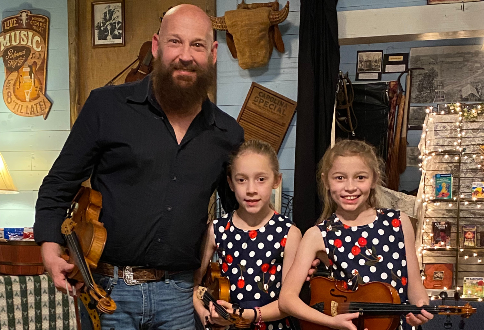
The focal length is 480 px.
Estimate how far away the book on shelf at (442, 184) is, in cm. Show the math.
Opposite edges: (443, 173), (443, 198)
Actual size ≈ 25.6 cm
Size in pixels = 198 - 173 = 25 px
Depth = focal length × actual size / size in pixels = 480 × 25.6 / 25 = 491.5 cm
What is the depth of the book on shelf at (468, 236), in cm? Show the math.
Opposite edges: (469, 224), (469, 247)
Actual size ≈ 23.4 cm
Size in pixels = 247 - 224 = 23 px
Depth = focal length × actual size / size in pixels = 480 × 23.4 / 23 = 488.3 cm
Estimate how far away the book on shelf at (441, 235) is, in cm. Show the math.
Opposite edges: (441, 221), (441, 246)
Actual size ≈ 26.4 cm
Size in pixels = 246 - 221 = 25 px
Depth = focal length × actual size / size in pixels = 480 × 26.4 / 25 = 506.9 cm
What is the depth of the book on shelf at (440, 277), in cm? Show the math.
Opposite edges: (423, 272), (453, 272)
Actual size ≈ 30.4 cm
Size in pixels = 453 - 423 = 30 px
Depth = focal length × actual size / size in pixels = 480 × 30.4 / 30 = 486.4 cm
